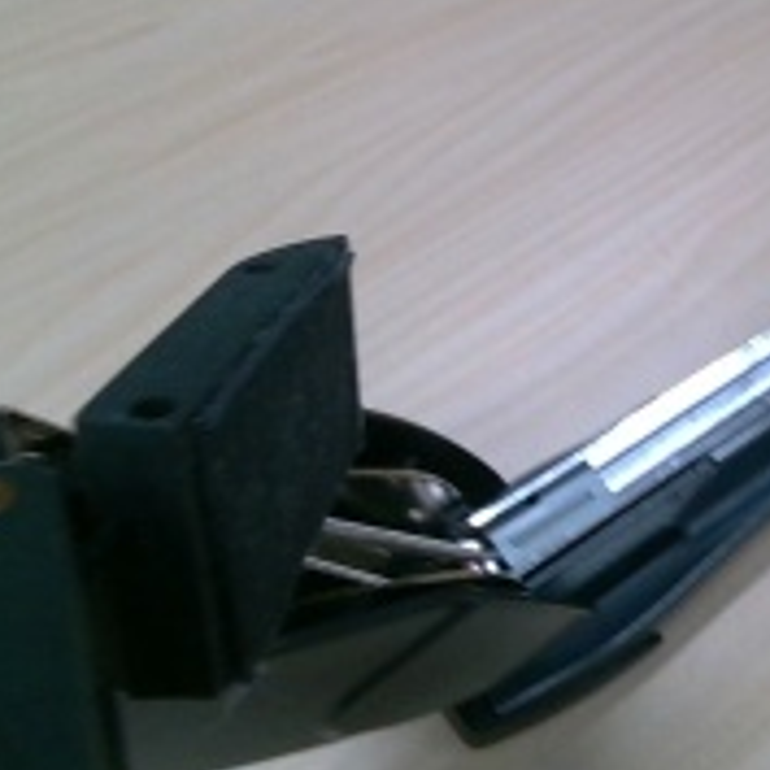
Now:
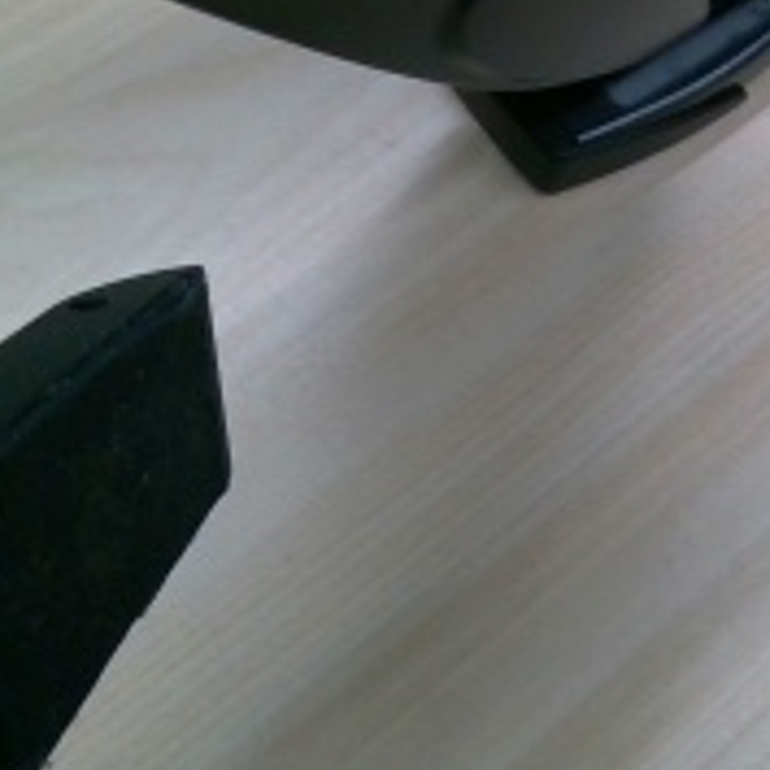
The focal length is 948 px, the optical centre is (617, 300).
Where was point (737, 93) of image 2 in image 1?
[653, 641]
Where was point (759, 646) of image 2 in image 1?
out of view
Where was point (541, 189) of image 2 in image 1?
[473, 745]
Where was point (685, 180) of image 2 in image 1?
[605, 726]
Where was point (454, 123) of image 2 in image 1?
hidden
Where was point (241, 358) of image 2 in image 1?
out of view
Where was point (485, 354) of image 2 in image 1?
out of view
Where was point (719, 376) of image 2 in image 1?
out of view
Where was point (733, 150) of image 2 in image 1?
[650, 693]
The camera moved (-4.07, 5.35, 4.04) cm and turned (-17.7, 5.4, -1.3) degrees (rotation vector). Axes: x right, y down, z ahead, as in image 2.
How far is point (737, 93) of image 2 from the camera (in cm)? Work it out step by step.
In image 1: (653, 641)
Lens distortion: small
With the camera's turn undone = (653, 641) rotated by (17.7, -5.4, 1.3) degrees = (559, 334)
Shift in y = 334 - 93 = 241 px
Pixels from centre = 334 - 300 = 34 px
Depth = (focal length * move down - pixels from centre * move ahead) / shift = (948 * 5.35 - 34 * 4.04) / 241 = (5071.8 - 137.36) / 241 = 4934.44 / 241 = 20.5 cm
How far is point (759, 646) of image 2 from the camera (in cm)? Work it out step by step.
In image 1: out of view, so can't triangulate
Depth by eye ~ 17.2 cm
